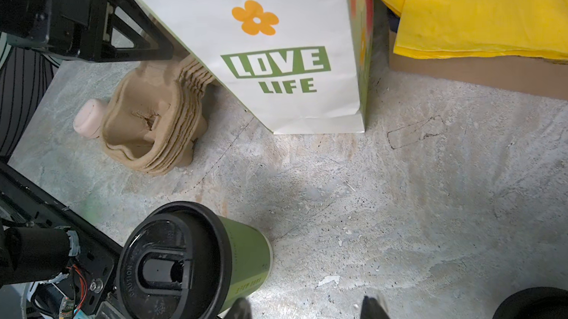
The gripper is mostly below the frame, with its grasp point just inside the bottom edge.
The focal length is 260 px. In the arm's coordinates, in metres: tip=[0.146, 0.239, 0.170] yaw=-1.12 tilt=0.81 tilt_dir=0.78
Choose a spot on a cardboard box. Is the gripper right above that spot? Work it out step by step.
Cardboard box: pixel (535, 78)
Going straight down, the gripper lands at: (357, 273)
Offset right in the picture ≈ 0.164 m
Offset up in the picture ≈ 0.151 m
Picture right, in the arm's axes = (cos(yaw), sin(yaw)) = (cos(-1.12), sin(-1.12)) = (0.436, -0.900)
Picture up, in the arm's axes = (-sin(yaw), cos(yaw)) = (0.900, 0.436)
Move = offset right · picture right + offset up · picture up = 0.164 · (0.436, -0.900) + 0.151 · (0.900, 0.436) = (0.207, -0.082) m
New position = tip + move = (0.146, 0.239) + (0.207, -0.082) = (0.353, 0.157) m
Distance to move = √(0.207² + (-0.082)²) = 0.223 m
Lined up (within 0.02 m)? 0.223 ≥ 0.02, so no
